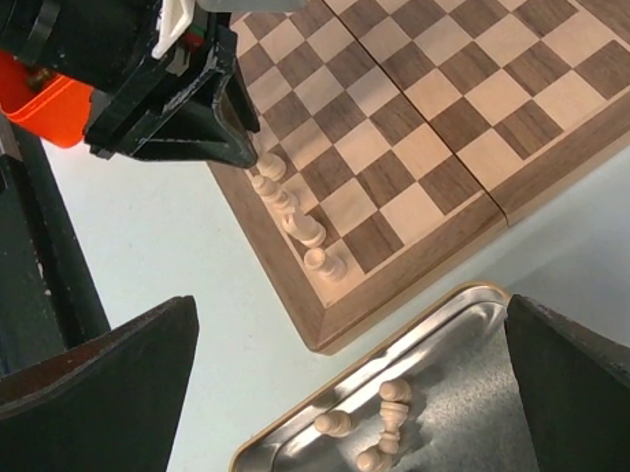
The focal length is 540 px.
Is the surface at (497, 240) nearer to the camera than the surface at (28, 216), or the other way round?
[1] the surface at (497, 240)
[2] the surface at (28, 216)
1

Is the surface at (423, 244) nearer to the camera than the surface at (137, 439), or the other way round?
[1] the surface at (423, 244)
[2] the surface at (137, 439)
2

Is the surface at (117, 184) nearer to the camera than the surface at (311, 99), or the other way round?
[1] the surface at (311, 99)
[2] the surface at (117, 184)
1

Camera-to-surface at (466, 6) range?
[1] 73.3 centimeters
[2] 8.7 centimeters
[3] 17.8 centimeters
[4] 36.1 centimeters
4

